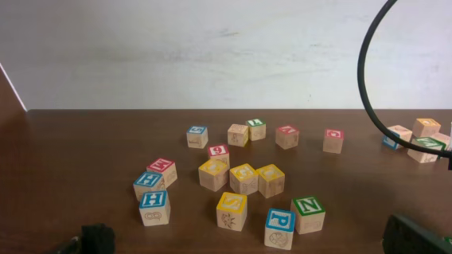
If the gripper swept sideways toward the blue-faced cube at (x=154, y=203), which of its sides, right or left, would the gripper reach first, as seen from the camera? right
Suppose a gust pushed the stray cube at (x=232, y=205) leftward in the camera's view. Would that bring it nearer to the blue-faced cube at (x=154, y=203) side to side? yes
